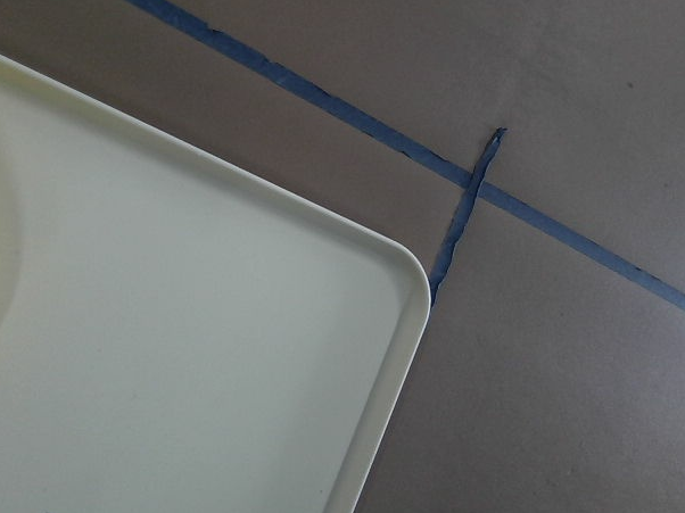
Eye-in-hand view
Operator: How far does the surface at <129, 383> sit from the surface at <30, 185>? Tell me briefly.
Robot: Between the surface at <30, 185> and the surface at <129, 383>, the distance is 10.1 cm.
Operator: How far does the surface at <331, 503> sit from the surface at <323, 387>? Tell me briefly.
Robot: Between the surface at <323, 387> and the surface at <331, 503>, the distance is 6.3 cm.
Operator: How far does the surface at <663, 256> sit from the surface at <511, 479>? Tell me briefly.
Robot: Between the surface at <511, 479> and the surface at <663, 256>, the distance is 18.2 cm.
